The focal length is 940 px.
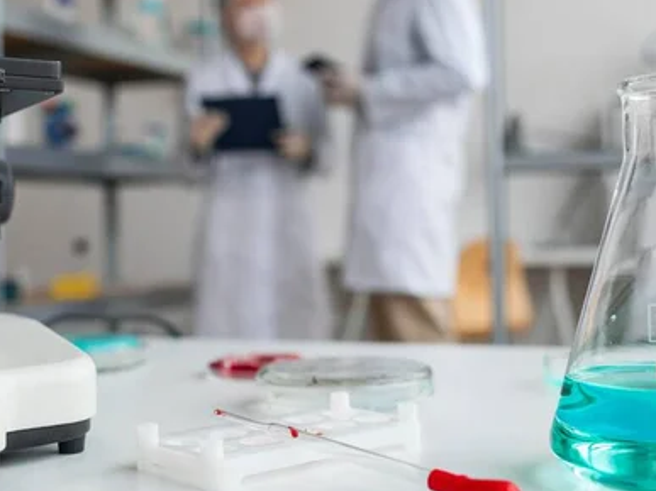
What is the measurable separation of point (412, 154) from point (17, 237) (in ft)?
8.99

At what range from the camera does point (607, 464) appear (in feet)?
1.12

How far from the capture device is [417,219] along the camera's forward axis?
201 cm

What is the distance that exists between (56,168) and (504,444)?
6.84ft

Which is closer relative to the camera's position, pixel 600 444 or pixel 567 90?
pixel 600 444

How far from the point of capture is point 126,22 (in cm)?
298

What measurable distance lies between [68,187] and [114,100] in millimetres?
1113

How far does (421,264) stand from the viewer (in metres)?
1.99

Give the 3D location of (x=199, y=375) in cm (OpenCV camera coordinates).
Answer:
(-9, 9, 65)

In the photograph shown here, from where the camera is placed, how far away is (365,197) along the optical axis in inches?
80.8

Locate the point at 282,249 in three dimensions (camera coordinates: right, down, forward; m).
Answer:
(-0.12, 0.01, 2.45)

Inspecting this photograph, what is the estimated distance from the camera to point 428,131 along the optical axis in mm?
2025

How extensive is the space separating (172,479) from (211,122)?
6.30 feet

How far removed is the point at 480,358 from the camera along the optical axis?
0.72 metres

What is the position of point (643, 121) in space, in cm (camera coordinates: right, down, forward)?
(13, -5, 38)

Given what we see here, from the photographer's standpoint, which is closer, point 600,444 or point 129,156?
point 600,444

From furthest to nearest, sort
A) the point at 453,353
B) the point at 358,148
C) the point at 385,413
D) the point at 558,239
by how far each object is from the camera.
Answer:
the point at 558,239, the point at 358,148, the point at 453,353, the point at 385,413

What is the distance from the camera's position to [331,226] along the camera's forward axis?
3.87 m

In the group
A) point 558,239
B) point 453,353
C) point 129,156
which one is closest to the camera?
point 453,353

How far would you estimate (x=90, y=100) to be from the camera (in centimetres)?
420

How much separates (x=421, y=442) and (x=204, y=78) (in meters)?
2.09

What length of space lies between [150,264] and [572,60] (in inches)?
77.4

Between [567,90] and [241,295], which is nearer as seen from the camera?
[241,295]
